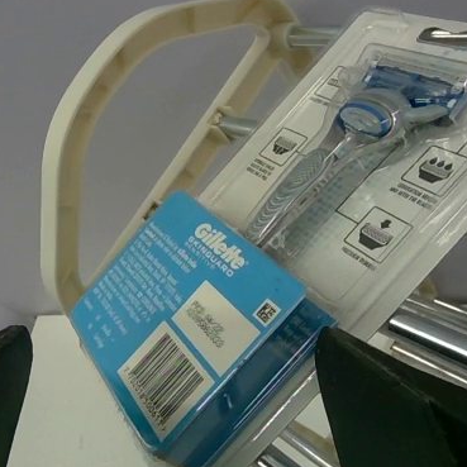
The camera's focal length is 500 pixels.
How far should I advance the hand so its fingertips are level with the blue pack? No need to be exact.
Roughly 1 centimetre.
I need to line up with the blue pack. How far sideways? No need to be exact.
Right: 1 centimetre.
